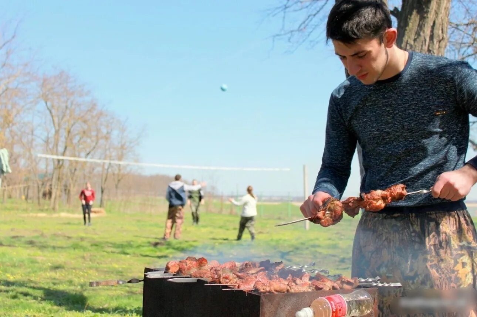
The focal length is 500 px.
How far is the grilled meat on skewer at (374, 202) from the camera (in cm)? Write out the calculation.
Edges: (343, 208), (407, 192)
Real size ≈ 29.8 cm
Size in pixels = √((407 − 343)² + (208 − 192)²) = 66 px
Distance from the camera = focal length × real size ÷ size in pixels = 500 × 29.8 ÷ 66 = 225.8 cm
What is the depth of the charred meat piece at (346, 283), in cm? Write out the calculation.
Edges: (334, 282), (359, 283)
Real size ≈ 10.8 cm
Size in pixels = √((359 − 334)² + (283 − 282)²) = 25 px
Distance from the camera = focal length × real size ÷ size in pixels = 500 × 10.8 ÷ 25 = 216.0 cm
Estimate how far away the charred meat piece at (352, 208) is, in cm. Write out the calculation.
Edges: (352, 196), (352, 217)
Real size ≈ 10.6 cm
Size in pixels = 217 − 196 = 21 px
Distance from the camera = focal length × real size ÷ size in pixels = 500 × 10.6 ÷ 21 = 252.4 cm
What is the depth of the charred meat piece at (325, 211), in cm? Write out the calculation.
Edges: (340, 201), (320, 225)
Real size ≈ 15.5 cm
Size in pixels = √((340 − 320)² + (225 − 201)²) = 31 px
Distance from the camera = focal length × real size ÷ size in pixels = 500 × 15.5 ÷ 31 = 250.0 cm
